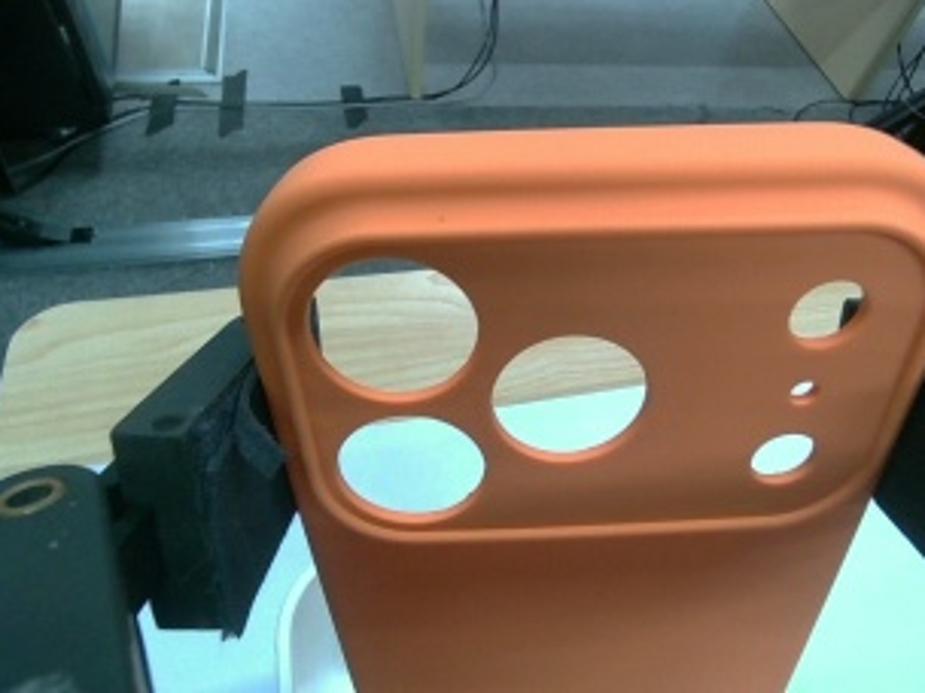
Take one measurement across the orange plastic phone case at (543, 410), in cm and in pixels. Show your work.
Physical size ≈ 7.5 cm
Endpoints: (274, 415), (907, 404)
Size in pixels = √((907 − 274)² + (415 − 404)²) = 633 px
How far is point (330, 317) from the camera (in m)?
0.352
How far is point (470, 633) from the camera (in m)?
0.096
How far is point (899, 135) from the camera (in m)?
1.404
